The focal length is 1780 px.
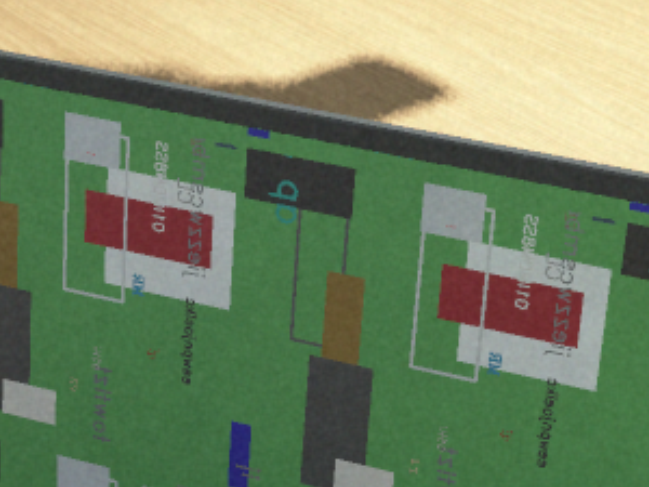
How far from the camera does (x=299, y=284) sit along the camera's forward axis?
0.659m

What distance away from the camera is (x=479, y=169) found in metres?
0.618

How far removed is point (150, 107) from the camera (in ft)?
2.171

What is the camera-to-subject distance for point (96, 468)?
28.35 inches

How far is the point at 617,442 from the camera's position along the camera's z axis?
0.628m

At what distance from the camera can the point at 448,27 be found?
128.5cm

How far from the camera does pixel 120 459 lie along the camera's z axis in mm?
714

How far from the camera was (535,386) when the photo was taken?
63.4 centimetres
